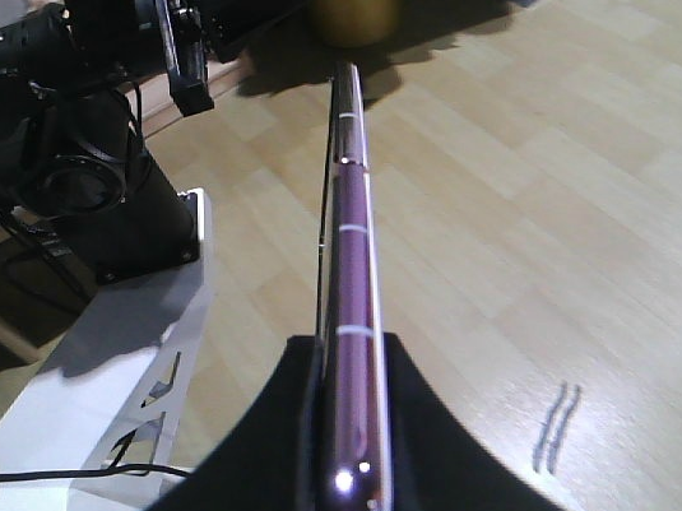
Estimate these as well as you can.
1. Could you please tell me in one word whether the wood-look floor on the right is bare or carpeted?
Bare
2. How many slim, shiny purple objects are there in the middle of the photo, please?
Just one
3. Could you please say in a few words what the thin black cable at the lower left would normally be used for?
Carrying power or data
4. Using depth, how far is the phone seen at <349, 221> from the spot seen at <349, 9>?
1.81 meters
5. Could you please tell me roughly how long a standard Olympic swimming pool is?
A standard Olympic swimming pool is 50 metres long.
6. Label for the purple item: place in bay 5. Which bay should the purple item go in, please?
The purple item should go in bay 5.
